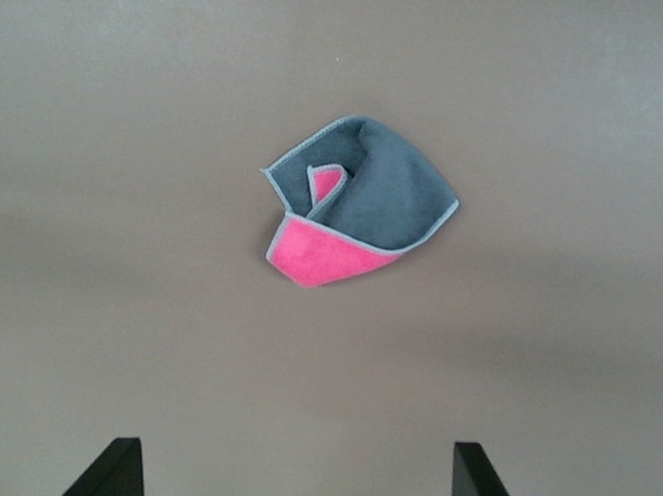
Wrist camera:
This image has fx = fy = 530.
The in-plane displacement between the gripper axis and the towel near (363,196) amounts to 39mm to the right and 79mm up.
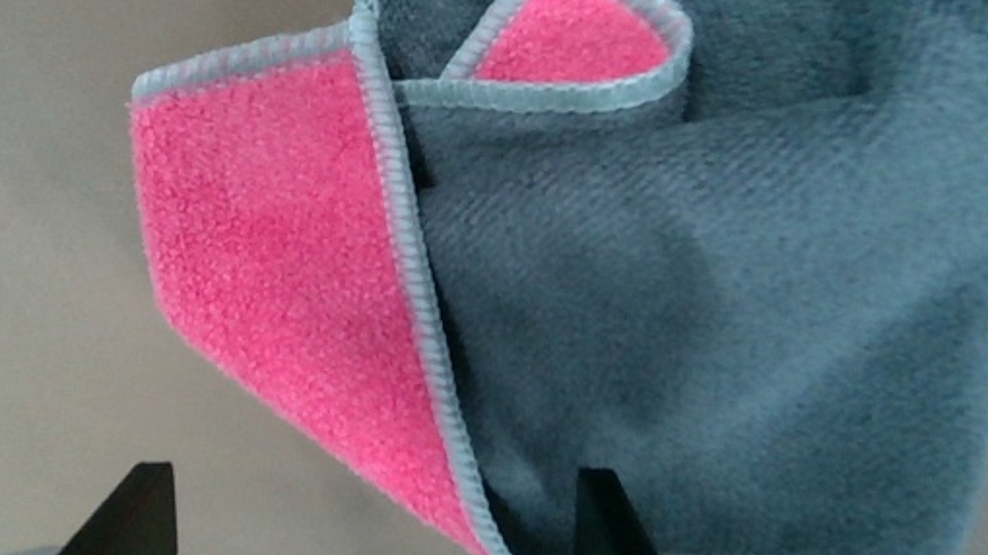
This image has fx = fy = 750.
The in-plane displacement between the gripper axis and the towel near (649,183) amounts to 50mm to the right and 68mm up.
